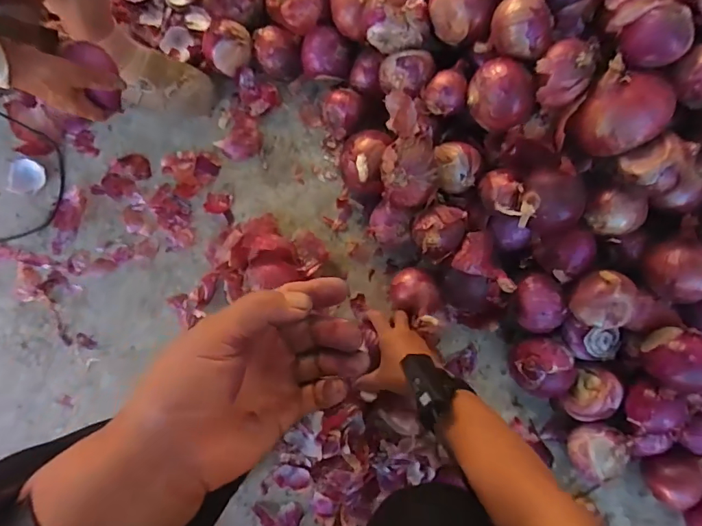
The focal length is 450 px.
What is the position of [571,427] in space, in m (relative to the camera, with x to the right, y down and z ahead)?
(0.346, 0.259, 0.702)

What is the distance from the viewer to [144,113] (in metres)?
0.757

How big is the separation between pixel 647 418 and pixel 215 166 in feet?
2.493

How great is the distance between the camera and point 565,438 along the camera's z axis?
705mm

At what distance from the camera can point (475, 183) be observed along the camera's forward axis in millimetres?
671

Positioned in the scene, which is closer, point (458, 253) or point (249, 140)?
point (458, 253)

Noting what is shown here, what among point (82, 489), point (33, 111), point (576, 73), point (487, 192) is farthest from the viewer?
point (33, 111)

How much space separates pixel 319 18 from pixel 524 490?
68.8 centimetres

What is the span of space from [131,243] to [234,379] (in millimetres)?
592

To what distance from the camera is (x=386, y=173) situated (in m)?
0.644

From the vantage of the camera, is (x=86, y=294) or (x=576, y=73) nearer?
(x=576, y=73)

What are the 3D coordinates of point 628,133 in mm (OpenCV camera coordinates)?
(343, -160, 551)

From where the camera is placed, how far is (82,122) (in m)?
0.744

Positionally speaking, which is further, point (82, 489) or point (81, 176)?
point (81, 176)

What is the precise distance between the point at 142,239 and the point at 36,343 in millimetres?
228

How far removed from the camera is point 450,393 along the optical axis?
481 millimetres

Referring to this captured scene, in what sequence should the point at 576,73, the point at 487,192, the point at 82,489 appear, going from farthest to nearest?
the point at 487,192 → the point at 576,73 → the point at 82,489

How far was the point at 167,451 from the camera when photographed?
8.02 inches

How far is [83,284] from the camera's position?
71.3cm

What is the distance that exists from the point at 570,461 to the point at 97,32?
0.929 metres

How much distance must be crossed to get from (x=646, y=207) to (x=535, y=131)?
0.588 ft

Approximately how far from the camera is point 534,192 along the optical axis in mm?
597

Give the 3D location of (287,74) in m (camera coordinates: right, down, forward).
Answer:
(-0.106, -0.316, 0.750)
